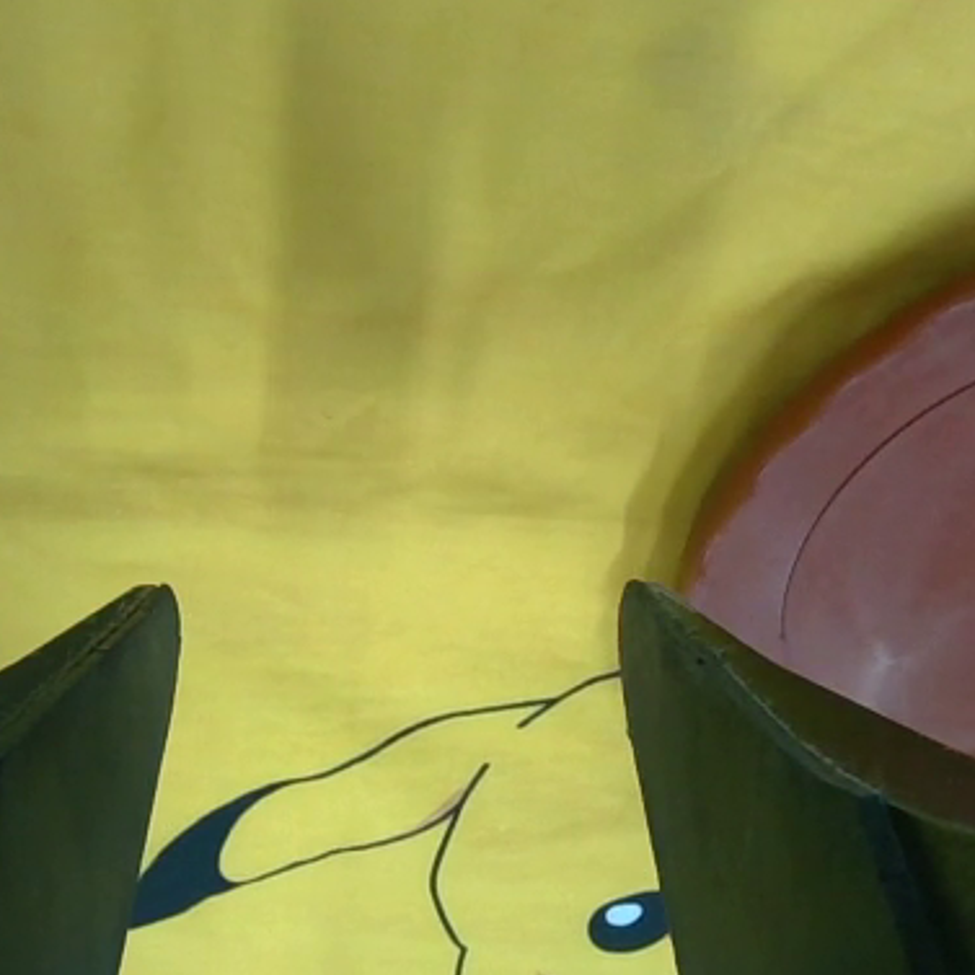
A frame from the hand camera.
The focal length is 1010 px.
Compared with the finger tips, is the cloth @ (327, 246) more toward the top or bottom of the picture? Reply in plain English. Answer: The cloth @ (327, 246) is closer to the top edge than the finger tips.
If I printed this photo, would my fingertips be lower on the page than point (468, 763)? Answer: No.
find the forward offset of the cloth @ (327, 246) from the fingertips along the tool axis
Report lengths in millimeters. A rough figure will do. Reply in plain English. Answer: To be level with the cloth, the gripper must still advance 50 mm.
